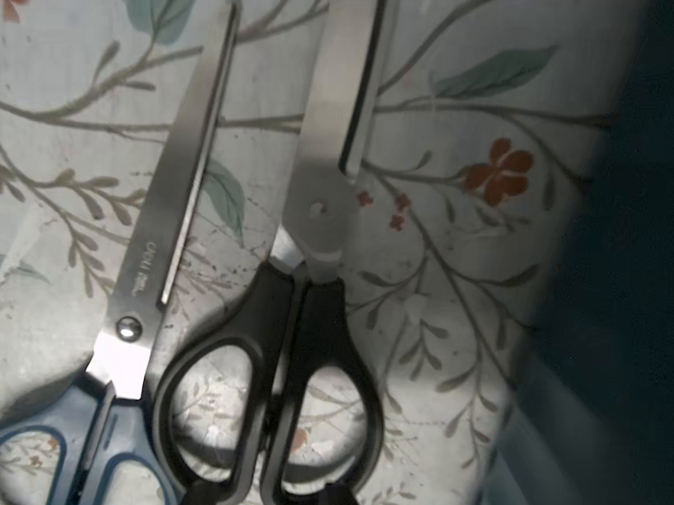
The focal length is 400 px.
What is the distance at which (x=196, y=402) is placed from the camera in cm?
11.8

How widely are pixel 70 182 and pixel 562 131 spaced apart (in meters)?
0.128

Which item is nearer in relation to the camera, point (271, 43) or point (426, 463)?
point (271, 43)

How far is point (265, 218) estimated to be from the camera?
107 mm

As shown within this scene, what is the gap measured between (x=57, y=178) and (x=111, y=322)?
39mm

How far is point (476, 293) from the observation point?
0.120 meters

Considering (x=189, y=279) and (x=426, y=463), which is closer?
(x=189, y=279)

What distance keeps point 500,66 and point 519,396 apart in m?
0.085

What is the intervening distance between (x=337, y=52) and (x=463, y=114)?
0.035 metres

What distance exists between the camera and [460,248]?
0.383 feet

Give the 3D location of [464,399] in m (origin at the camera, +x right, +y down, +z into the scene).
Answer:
(0.039, 0.043, 0.130)

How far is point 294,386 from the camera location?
0.111 metres

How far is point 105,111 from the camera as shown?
0.094 metres

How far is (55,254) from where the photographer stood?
101 mm

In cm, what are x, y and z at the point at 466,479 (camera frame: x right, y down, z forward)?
(4.2, 7.2, 13.8)

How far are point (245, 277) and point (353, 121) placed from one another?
0.048m

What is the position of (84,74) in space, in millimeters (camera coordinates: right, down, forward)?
(-63, -41, 92)

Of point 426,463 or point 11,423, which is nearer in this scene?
point 11,423

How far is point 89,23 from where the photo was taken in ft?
0.294

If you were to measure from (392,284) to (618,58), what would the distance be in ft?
0.239

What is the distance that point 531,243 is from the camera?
11.9 cm
